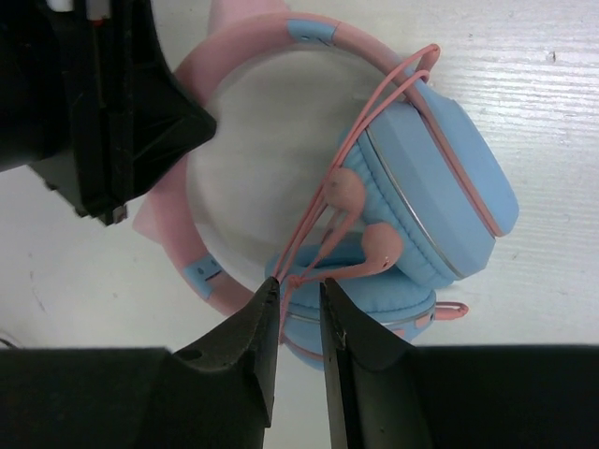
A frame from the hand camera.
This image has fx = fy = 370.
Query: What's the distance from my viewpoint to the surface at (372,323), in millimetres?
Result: Somewhere near 97 mm.
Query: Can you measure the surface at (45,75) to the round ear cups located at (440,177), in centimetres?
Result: It comes to 13.7 cm.
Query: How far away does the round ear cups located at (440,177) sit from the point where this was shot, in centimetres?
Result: The depth is 14.2 cm.
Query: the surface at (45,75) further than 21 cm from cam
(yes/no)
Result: No
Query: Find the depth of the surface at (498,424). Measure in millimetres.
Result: Around 32 mm.
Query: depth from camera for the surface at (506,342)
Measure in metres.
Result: About 0.218 m.
